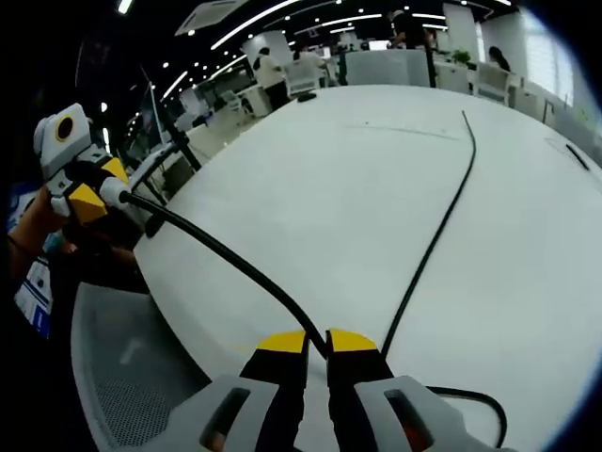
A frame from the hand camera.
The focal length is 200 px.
**Question:** Depth of the point at (x=298, y=68) from the viewer, in cm? Reply in plain English.
**Answer:** Close to 215.4 cm.

**Question:** Depth of the point at (x=209, y=268) from the viewer, in cm? Reply in plain English.
**Answer:** Close to 28.4 cm.

**Question:** Depth of the point at (x=365, y=238) from the viewer, in cm? Reply in plain English.
**Answer:** Close to 23.8 cm.

**Question:** Depth of the point at (x=210, y=265) from the viewer, in cm? Reply in plain English.
**Answer:** Close to 28.8 cm.

**Question:** Depth of the point at (x=292, y=269) from the viewer, in cm? Reply in plain English.
**Answer:** Close to 24.1 cm.

**Question:** Depth of the point at (x=250, y=215) from the viewer, in cm? Reply in plain English.
**Answer:** Close to 33.7 cm.

**Question:** How far is the point at (x=298, y=68) from the point at (x=209, y=268), in cm? Reply in plain English.
**Answer:** My estimate is 309.7 cm.

**Question:** What's the camera's distance to the point at (x=294, y=112), in cm? Reply in plain English.
**Answer:** Roughly 69.9 cm.

